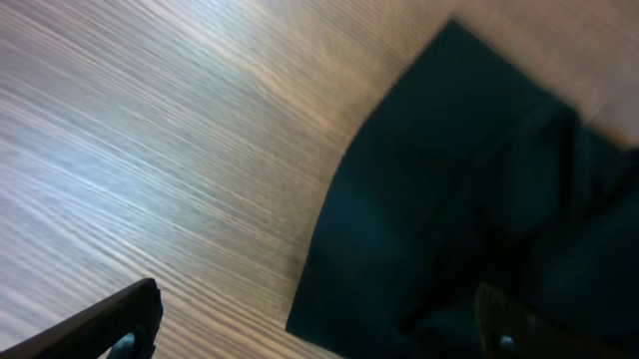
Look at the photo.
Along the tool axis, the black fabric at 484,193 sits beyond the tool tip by 9.3 centimetres.
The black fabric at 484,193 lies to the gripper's right.
